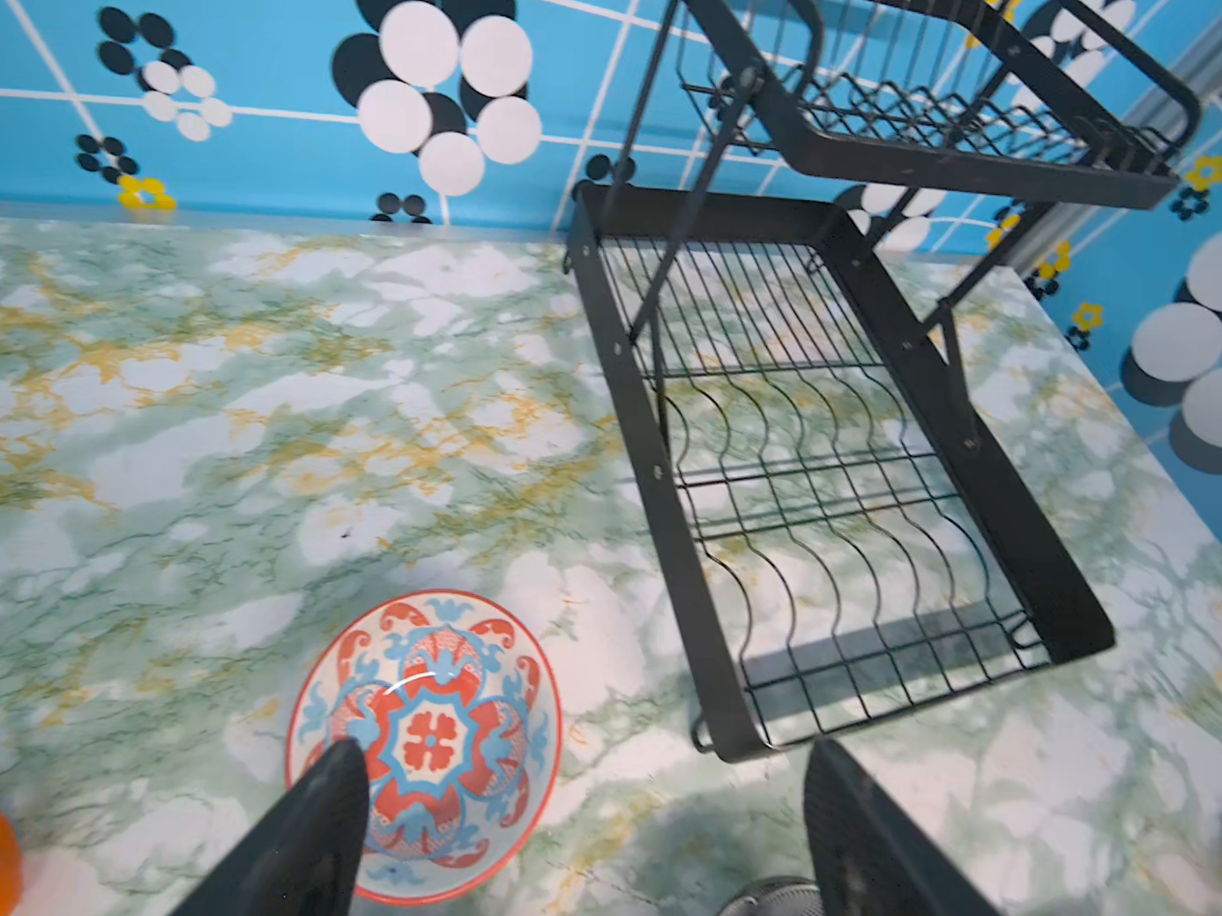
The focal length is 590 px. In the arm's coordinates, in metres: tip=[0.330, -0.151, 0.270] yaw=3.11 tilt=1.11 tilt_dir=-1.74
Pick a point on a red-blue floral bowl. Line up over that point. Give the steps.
Red-blue floral bowl: at (444, 717)
Spot straight below the gripper: (446, 849)
Gap right in the image ≈ -0.006 m
Gap up in the image ≈ 0.057 m
Image right, in the arm's axes = (cos(yaw), sin(yaw)) = (cos(3.11), sin(3.11)) = (-1.000, 0.032)
Image up, in the arm's axes = (-sin(yaw), cos(yaw)) = (-0.032, -1.000)
Move = gap right × image right + gap up × image up = -0.006 × (-1.000, 0.032) + 0.057 × (-0.032, -1.000) = (0.004, -0.057) m
Target = tip + move = (0.330, -0.151) + (0.004, -0.057) = (0.334, -0.208) m
Length of the move = √(0.004² + (-0.057)²) = 0.057 m
Lined up before the move (within 0.02 m)? 0.057 ≥ 0.02, so no
